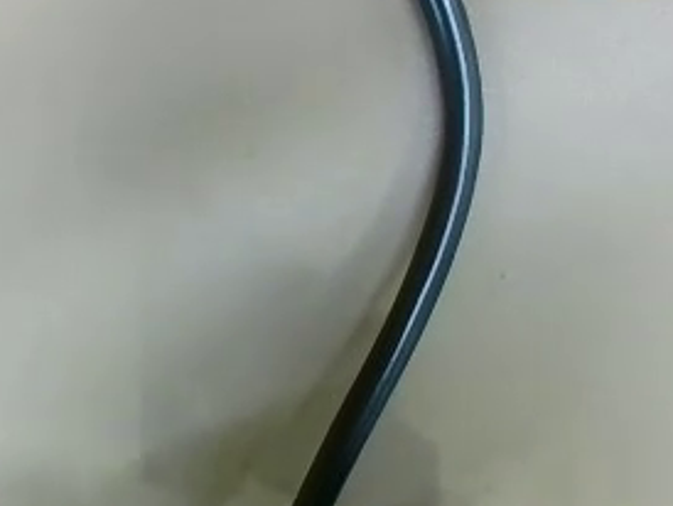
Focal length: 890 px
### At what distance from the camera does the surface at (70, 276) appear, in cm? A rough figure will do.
The depth is 15 centimetres.

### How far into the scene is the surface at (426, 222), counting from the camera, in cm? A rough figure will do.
The surface at (426, 222) sits about 15 centimetres away.

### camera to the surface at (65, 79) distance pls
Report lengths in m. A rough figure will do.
I'd estimate 0.14 metres.

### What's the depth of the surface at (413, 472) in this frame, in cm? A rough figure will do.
The camera is 16 centimetres from the surface at (413, 472).

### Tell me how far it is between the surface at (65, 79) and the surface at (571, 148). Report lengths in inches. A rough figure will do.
It's about 3 inches.

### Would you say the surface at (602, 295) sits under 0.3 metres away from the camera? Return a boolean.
True

